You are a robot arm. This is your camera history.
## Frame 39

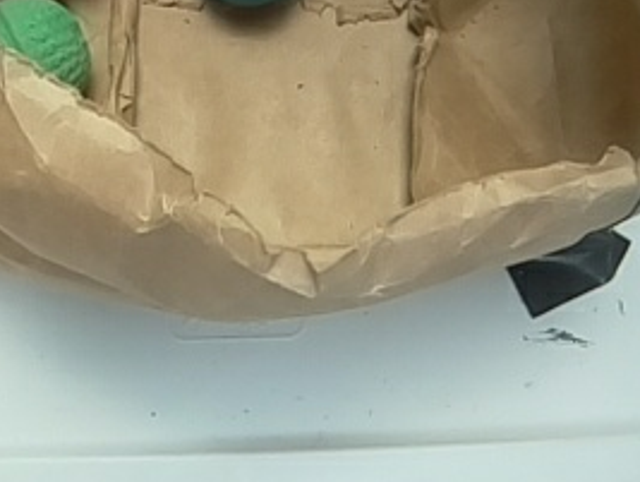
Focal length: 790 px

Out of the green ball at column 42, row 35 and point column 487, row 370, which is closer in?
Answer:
green ball at column 42, row 35
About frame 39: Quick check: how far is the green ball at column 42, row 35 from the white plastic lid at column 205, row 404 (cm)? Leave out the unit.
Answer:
13.5
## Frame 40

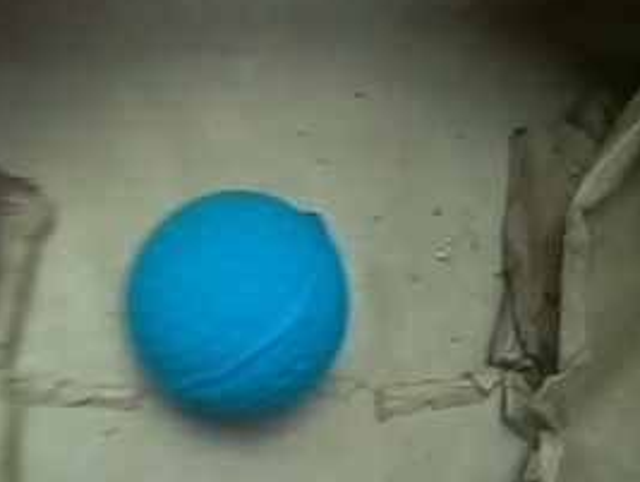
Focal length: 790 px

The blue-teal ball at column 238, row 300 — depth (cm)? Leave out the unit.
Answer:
13.0
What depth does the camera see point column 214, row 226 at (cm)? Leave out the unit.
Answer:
13.5
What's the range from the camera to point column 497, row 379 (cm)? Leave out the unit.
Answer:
17.1
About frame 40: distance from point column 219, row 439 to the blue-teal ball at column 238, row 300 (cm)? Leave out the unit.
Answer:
4.1
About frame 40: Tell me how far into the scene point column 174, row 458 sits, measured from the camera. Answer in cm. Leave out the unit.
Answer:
15.3
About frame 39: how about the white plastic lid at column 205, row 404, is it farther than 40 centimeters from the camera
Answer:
no
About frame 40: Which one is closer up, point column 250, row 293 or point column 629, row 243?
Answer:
point column 250, row 293
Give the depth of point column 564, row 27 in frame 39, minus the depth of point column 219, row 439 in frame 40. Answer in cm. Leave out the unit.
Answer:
15.9
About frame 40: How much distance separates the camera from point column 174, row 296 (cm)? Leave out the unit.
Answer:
13.1
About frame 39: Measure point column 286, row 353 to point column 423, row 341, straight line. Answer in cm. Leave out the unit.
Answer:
4.9
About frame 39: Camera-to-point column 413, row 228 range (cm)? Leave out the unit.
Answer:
17.3
